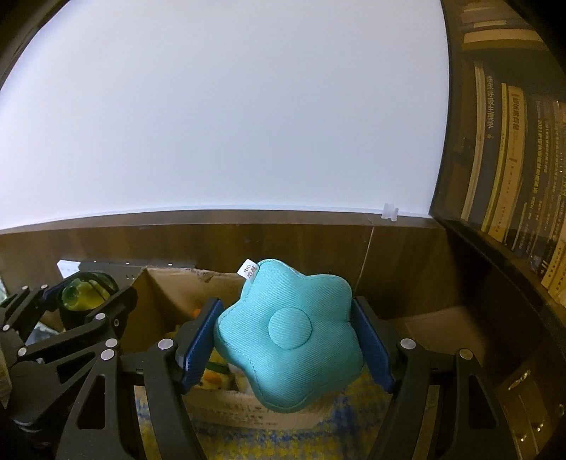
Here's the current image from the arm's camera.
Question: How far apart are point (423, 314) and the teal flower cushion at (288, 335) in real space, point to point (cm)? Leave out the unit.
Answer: 44

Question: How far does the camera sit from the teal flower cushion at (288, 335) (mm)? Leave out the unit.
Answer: 91

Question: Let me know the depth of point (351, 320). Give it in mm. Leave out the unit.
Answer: 105

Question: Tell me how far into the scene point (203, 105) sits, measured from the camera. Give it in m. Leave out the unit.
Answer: 0.22

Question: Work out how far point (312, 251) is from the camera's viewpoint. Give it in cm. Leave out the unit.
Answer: 29

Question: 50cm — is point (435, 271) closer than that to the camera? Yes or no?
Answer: yes

